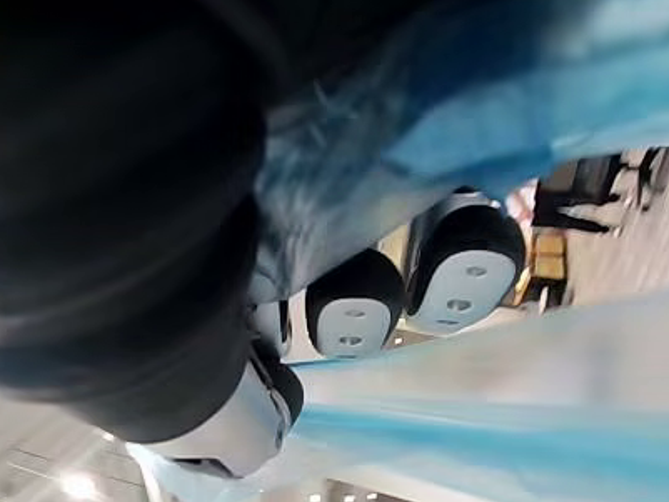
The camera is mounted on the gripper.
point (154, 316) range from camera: 6.1 cm
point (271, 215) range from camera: 8.4 cm
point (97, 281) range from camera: 5.4 cm
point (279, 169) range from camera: 7.8 cm
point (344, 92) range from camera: 7.2 cm
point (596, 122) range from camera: 8.8 cm
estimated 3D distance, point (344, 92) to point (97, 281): 4.0 cm
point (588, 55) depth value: 7.8 cm
